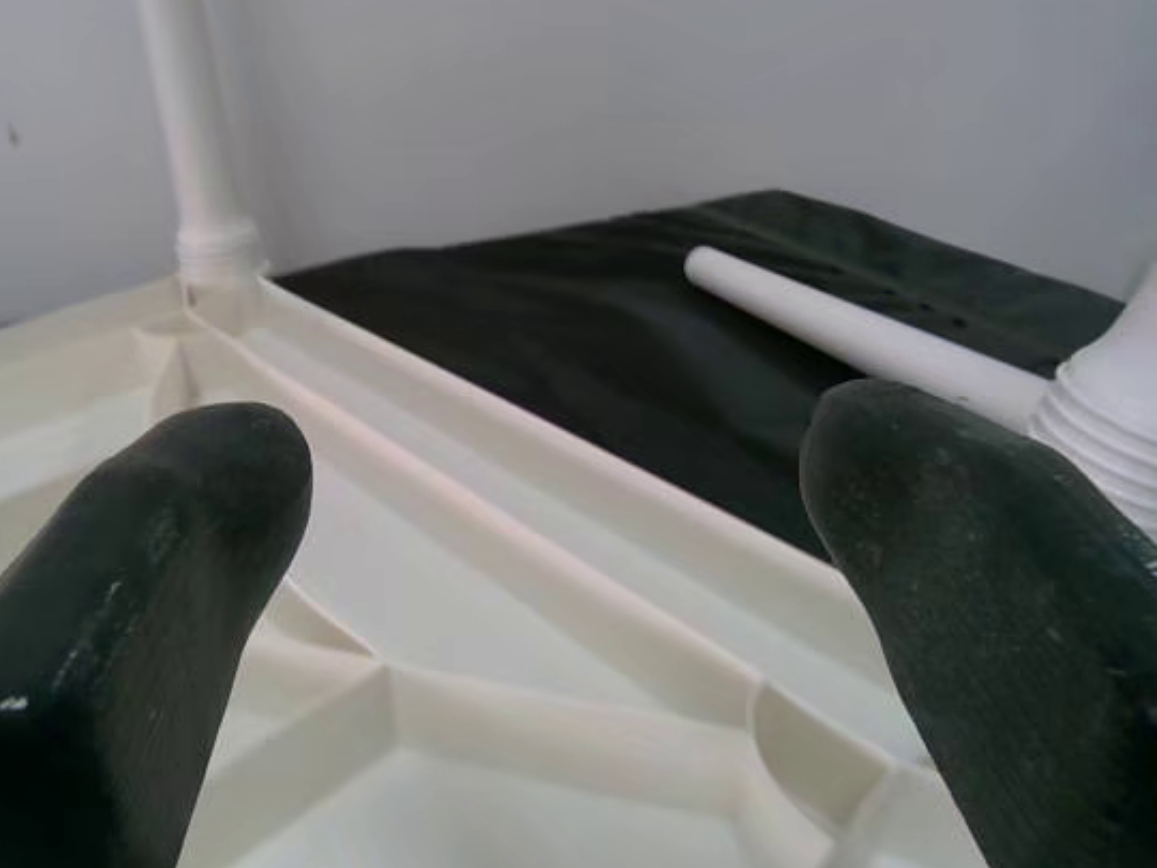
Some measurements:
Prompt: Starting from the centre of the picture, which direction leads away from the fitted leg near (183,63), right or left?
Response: right

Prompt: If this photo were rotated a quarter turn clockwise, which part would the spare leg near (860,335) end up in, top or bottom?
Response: bottom

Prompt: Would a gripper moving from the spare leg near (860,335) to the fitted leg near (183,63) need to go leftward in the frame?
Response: yes

